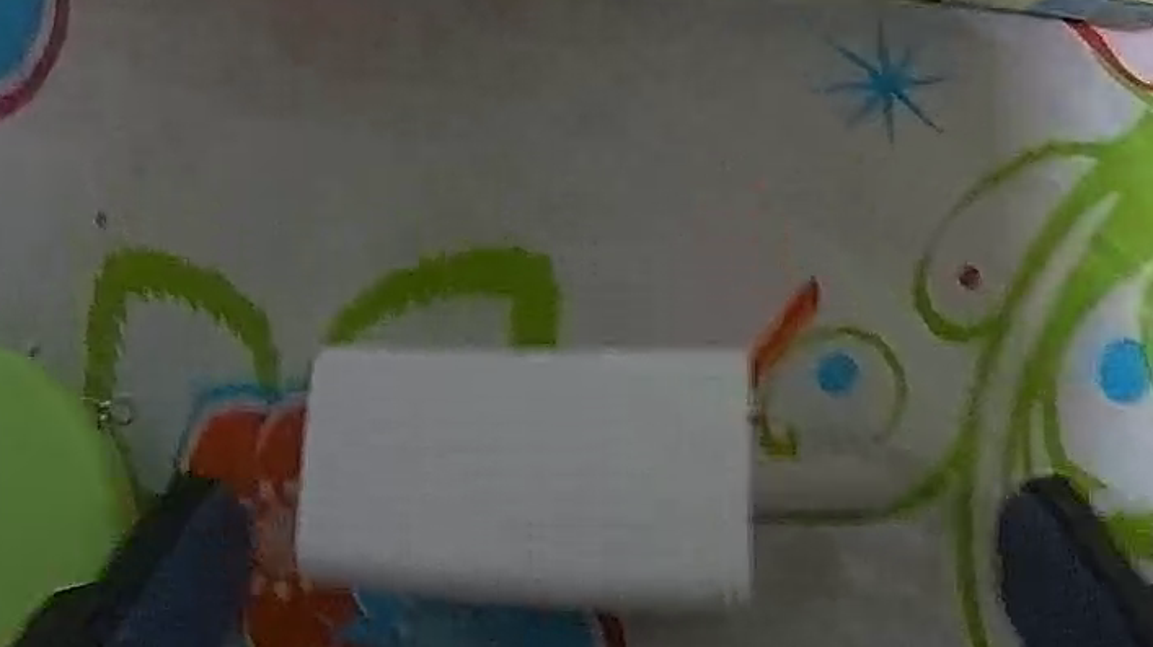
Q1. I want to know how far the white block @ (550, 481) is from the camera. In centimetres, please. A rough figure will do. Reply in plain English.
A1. Seen from the camera, the white block @ (550, 481) lies at a depth of 9 centimetres.

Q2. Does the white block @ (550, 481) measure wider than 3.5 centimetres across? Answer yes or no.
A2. No

